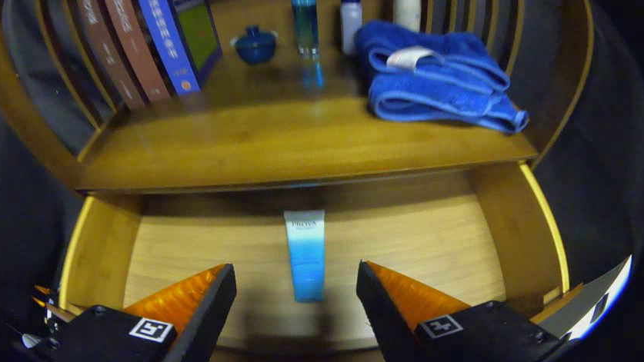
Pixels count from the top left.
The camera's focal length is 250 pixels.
<question>How far is the pulled-out drawer located at (99, 253) from me, looking through this camera? A rough figure will do. Tell me briefly.</question>
<answer>Measured from the camera, the pulled-out drawer located at (99, 253) is 20 centimeters away.</answer>
<question>Find the distance between point (389, 50) and the camera. A rough figure will do. Tell me briefly.</question>
<answer>The distance between the lens and point (389, 50) is 21 centimeters.</answer>
<question>Who's closer to the camera, point (412, 13) or point (298, 174)? Tell me briefly.</question>
<answer>Out of point (412, 13) and point (298, 174), closest to the camera is point (298, 174).</answer>
